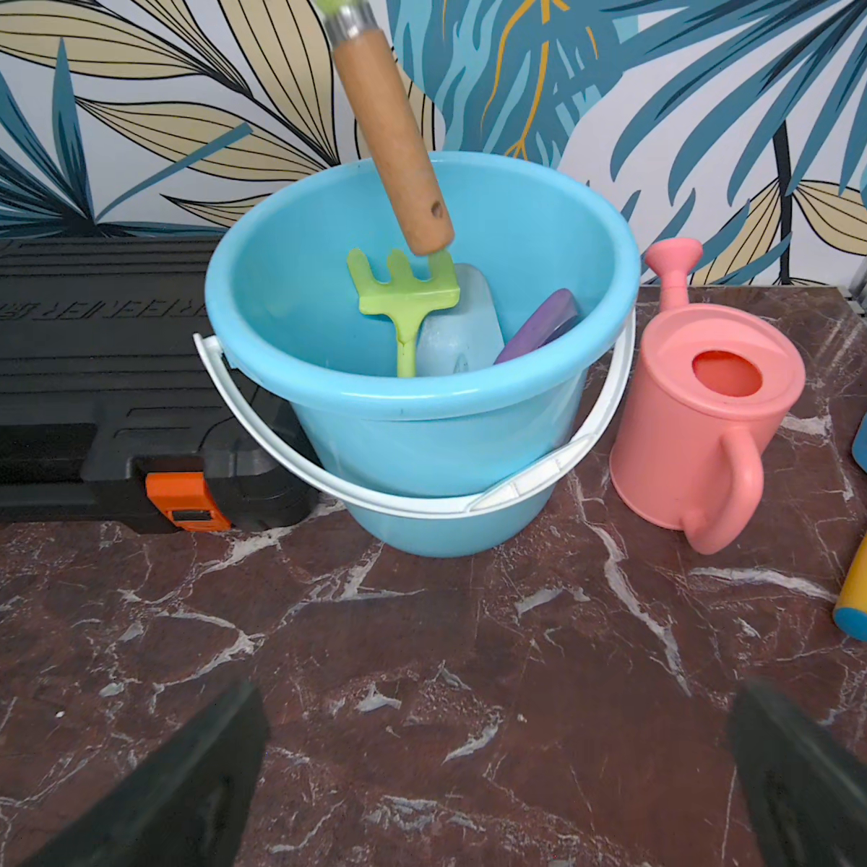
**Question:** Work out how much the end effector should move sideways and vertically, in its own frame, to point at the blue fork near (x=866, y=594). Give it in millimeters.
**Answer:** Right by 227mm; down by 133mm.

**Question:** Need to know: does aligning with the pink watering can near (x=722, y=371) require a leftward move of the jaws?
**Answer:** No.

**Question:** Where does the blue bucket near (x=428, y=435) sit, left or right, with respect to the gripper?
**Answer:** Left.

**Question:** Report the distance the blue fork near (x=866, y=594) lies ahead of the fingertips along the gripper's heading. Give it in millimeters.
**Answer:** 166mm.

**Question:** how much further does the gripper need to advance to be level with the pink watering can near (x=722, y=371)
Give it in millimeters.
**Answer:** 228mm.

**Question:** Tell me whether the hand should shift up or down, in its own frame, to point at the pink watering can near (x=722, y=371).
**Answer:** Down.

